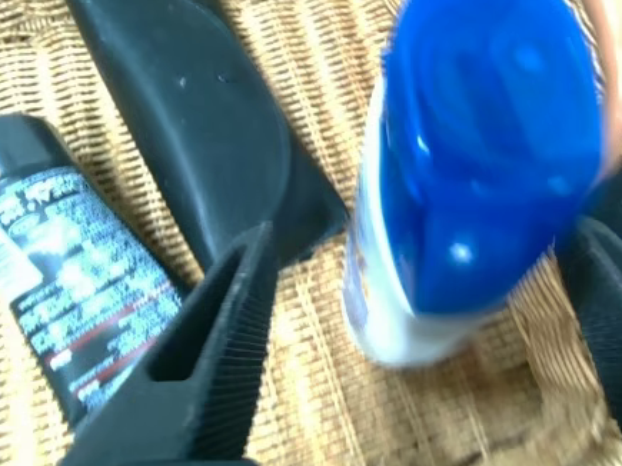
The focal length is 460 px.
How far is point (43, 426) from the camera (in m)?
0.197
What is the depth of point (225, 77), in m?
0.215
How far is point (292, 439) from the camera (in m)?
0.202
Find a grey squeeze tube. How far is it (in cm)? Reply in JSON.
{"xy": [239, 177], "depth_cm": 19.8}
